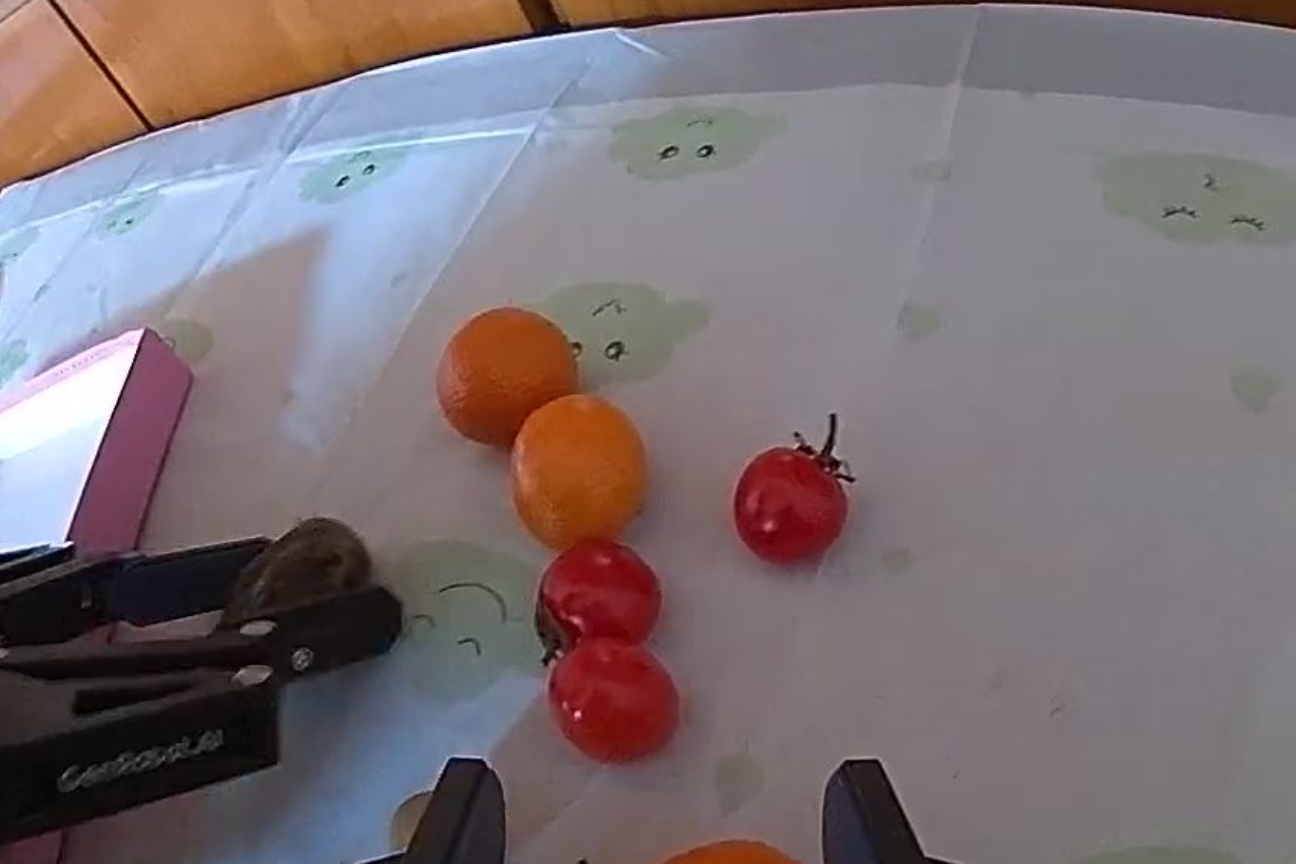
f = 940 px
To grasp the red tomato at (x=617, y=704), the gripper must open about 0.026 meters.
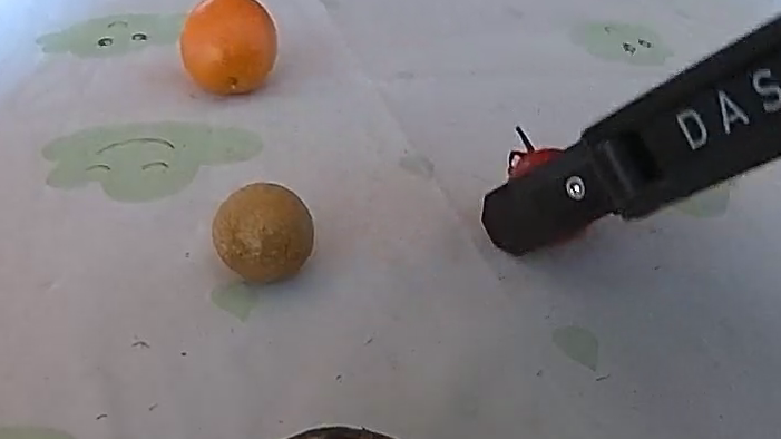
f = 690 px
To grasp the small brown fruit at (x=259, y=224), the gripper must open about 0.024 meters.
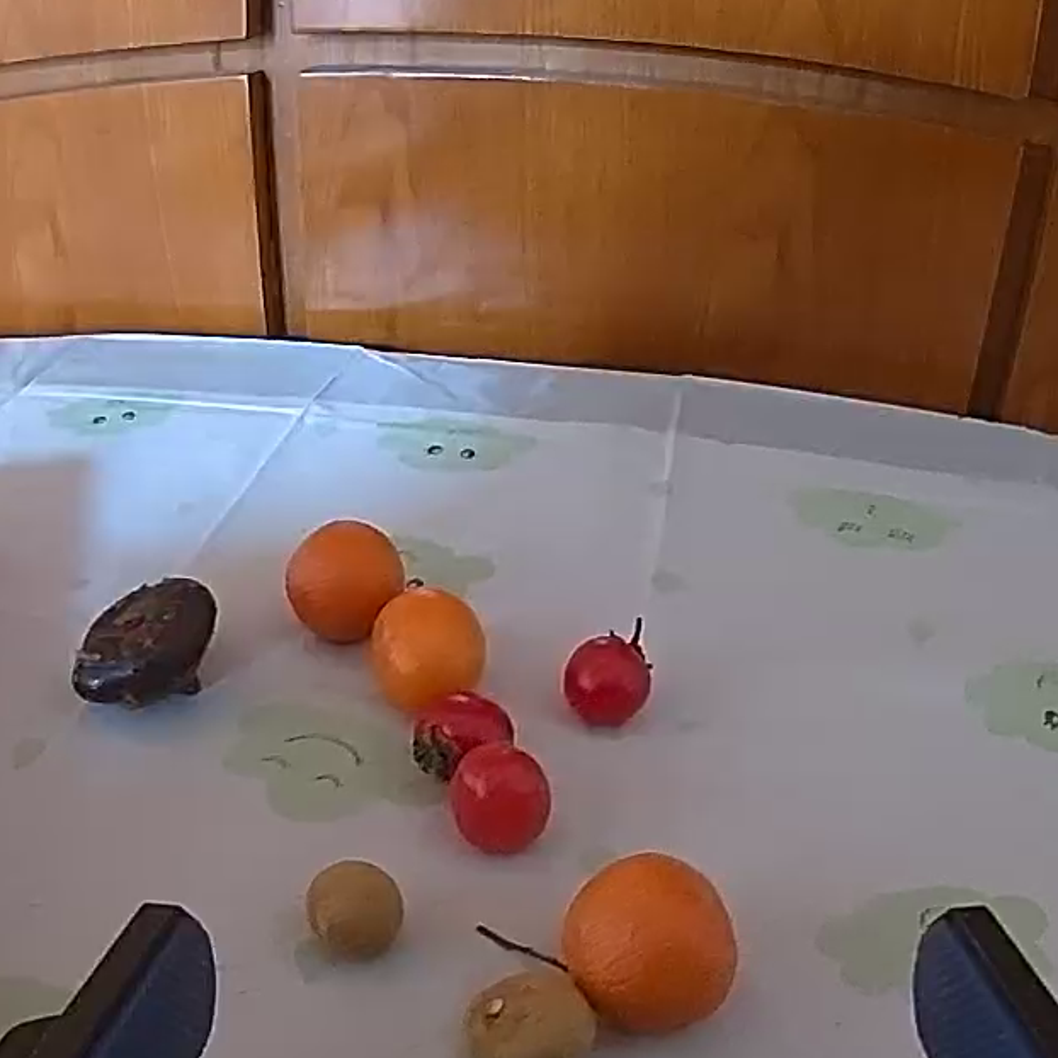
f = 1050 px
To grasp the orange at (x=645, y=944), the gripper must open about 0.037 meters.
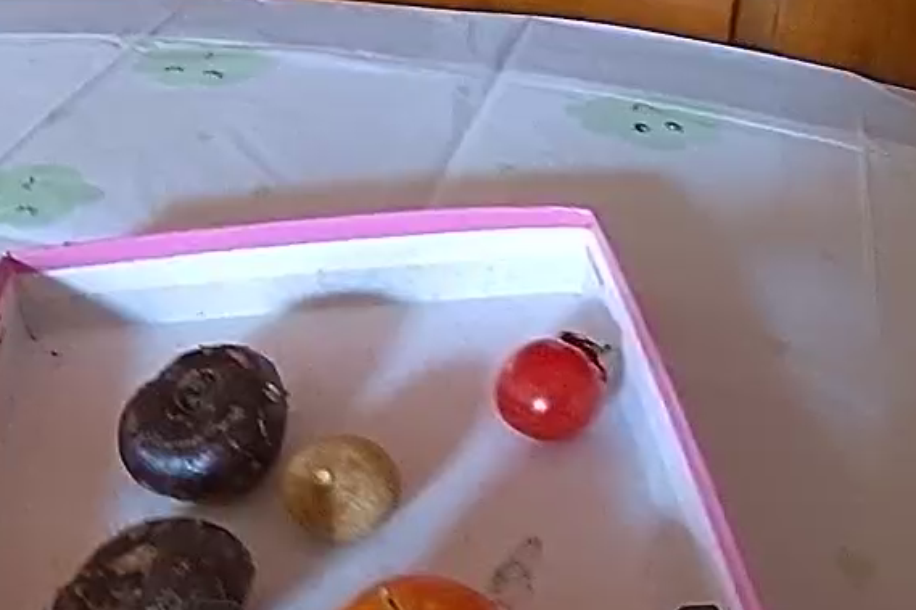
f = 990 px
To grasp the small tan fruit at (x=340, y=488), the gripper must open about 0.027 meters.
